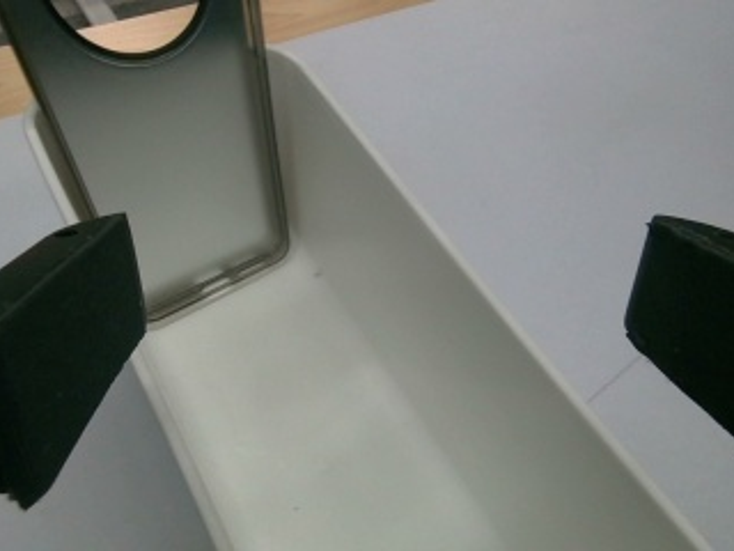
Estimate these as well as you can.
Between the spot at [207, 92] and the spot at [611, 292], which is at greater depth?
The spot at [611, 292], I'd say.

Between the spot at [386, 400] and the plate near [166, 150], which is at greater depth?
The spot at [386, 400], I'd say.

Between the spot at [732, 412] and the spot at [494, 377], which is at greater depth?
The spot at [494, 377], I'd say.

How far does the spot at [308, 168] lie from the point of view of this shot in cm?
The camera is 21.2cm from the spot at [308, 168].

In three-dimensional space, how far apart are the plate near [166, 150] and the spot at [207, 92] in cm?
2.7cm

